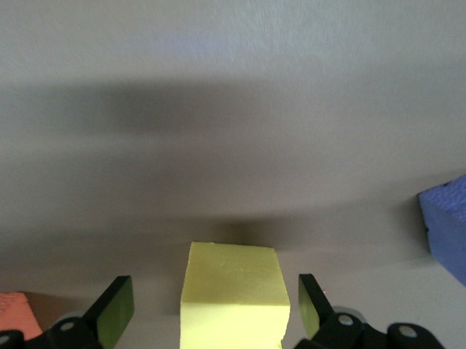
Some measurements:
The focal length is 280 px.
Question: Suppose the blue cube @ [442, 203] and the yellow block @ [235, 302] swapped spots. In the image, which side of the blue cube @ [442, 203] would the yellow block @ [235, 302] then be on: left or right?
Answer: right

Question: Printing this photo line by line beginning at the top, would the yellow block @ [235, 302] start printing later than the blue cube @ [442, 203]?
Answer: yes

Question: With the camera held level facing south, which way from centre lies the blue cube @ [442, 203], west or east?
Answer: west

